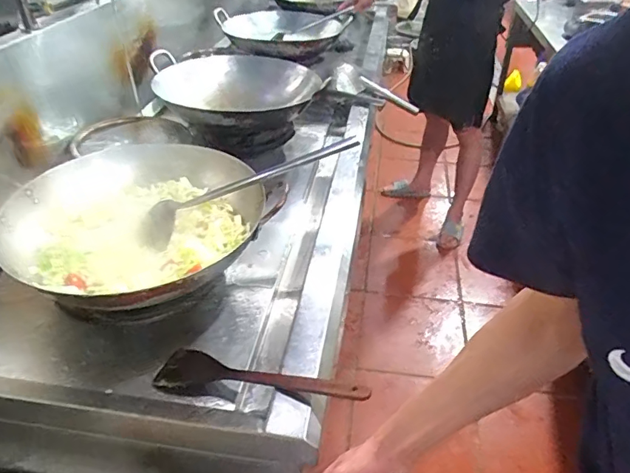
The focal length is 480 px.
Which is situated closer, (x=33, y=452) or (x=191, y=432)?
(x=191, y=432)

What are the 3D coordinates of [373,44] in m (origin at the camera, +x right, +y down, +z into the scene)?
(0.269, -0.887, 2.223)

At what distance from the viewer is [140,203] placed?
3.728 feet

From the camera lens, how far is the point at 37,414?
73.9cm

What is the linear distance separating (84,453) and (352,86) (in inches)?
55.74

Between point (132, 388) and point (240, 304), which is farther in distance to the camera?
point (240, 304)

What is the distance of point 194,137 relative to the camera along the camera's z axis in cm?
139.5

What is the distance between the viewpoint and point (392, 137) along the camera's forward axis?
9.176ft

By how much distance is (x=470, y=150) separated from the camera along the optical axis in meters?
2.351

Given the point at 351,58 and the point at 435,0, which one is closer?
the point at 435,0

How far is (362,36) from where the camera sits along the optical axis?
2494 mm

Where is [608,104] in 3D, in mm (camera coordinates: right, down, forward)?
(203, -91, 333)

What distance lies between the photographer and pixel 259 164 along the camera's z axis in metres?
1.405

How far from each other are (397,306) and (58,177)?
4.770 ft

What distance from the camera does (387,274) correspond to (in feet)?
7.404

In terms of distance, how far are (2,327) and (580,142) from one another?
98.9cm

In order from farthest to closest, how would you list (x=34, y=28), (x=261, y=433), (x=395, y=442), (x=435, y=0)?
(x=435, y=0) → (x=34, y=28) → (x=261, y=433) → (x=395, y=442)

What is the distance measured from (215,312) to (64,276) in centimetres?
28.3

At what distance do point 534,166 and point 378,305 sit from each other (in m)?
1.763

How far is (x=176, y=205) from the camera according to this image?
102.4 centimetres

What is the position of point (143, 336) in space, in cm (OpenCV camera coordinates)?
(-32.0, 18.6, 89.8)

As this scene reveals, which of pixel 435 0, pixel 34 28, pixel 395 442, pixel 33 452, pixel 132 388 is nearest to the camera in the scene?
pixel 395 442

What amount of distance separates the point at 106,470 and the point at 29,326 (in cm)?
30.2
